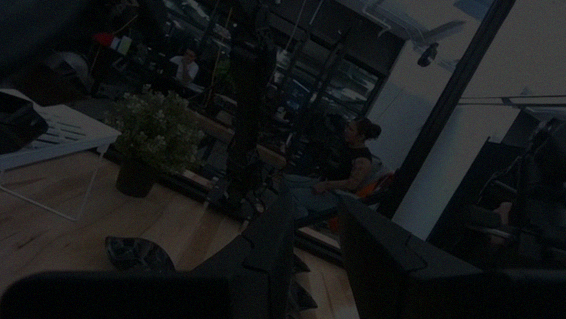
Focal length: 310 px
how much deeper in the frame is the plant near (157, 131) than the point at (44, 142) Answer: approximately 236mm
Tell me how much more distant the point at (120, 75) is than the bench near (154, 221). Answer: approximately 3132mm
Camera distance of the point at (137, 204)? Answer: approximately 610mm
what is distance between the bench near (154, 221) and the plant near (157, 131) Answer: approximately 170mm
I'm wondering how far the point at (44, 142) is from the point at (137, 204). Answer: approximately 300mm
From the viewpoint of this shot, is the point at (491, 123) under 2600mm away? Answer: no
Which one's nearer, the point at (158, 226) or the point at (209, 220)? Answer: the point at (158, 226)
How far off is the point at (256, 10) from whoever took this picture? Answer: approximately 538mm
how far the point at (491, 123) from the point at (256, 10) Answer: approximately 3831mm
